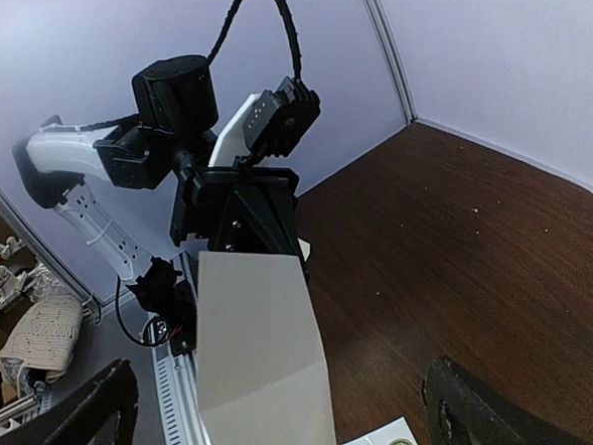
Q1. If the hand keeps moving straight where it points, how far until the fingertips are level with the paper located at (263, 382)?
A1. about 0.039 metres

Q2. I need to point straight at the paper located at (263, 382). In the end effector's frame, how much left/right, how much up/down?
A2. left by 0.008 metres, then down by 0.052 metres

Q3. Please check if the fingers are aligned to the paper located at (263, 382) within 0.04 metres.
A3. no

